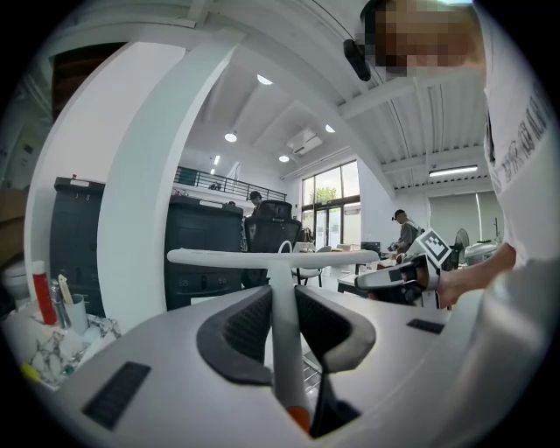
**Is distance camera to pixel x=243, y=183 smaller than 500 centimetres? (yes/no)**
no

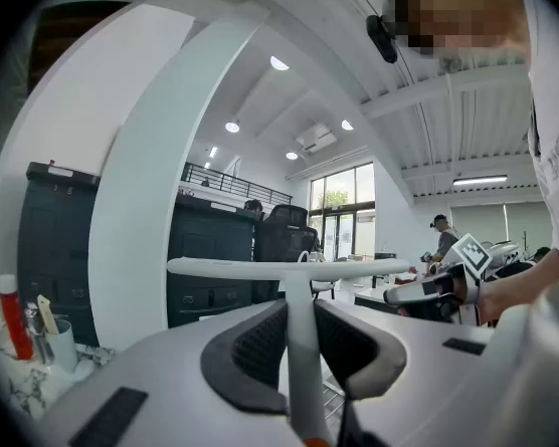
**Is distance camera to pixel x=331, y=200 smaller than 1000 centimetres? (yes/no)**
yes

